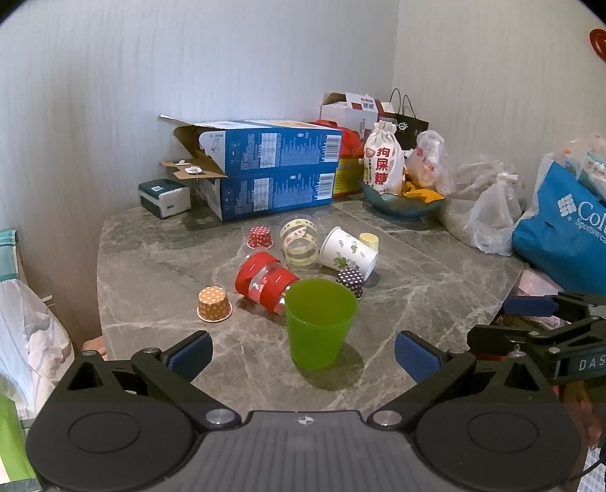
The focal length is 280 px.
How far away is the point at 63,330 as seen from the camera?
531mm

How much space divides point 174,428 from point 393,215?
2.377 feet

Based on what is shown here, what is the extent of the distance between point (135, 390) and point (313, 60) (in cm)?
100.3

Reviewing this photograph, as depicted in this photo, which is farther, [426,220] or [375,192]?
[426,220]

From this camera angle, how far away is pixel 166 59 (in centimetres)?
51.3

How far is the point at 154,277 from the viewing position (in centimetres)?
41.9

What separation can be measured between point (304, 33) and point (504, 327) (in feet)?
3.180

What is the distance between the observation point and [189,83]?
1.936 ft

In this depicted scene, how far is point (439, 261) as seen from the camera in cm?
53.4

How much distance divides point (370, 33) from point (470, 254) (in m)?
0.923

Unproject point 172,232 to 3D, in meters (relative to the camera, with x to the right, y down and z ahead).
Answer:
(-0.277, -0.079, 0.553)

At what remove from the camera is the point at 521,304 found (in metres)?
0.203

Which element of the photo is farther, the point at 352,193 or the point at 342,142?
the point at 352,193

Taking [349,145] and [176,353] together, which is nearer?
[176,353]

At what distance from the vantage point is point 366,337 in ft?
1.154

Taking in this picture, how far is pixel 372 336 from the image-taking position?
0.353 m

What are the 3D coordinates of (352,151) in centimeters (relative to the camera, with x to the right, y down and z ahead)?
(14.0, -33.0, 73.7)

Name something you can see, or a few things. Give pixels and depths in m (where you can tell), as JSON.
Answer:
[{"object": "counter", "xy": [436, 288], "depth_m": 0.452}, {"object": "green cup", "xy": [320, 324]}, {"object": "blue bag", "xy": [564, 231]}]
